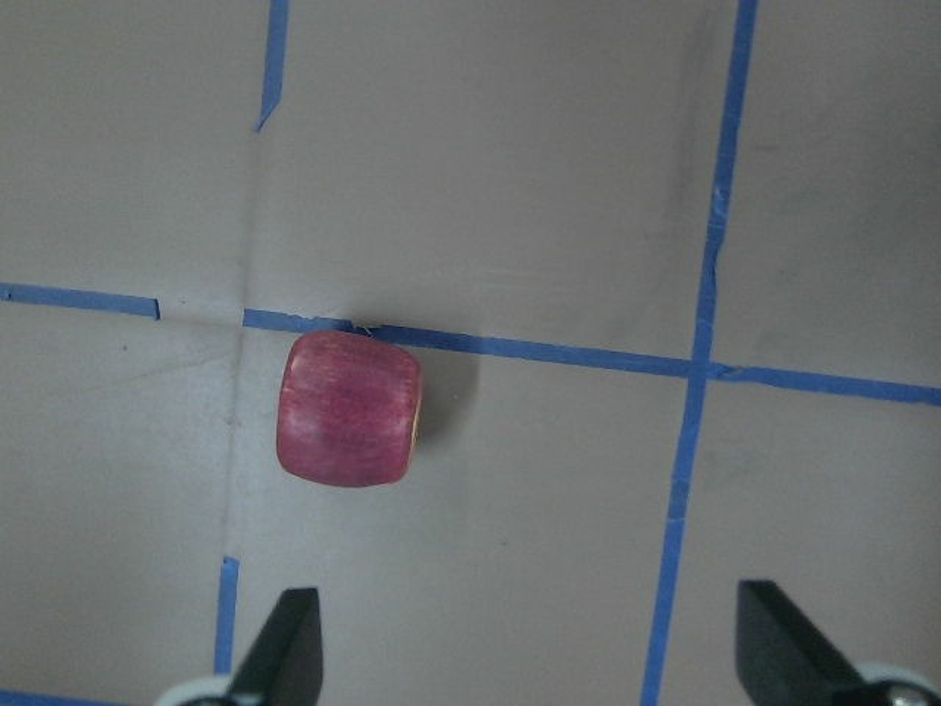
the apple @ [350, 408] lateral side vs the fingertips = left
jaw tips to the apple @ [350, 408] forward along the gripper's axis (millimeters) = 155
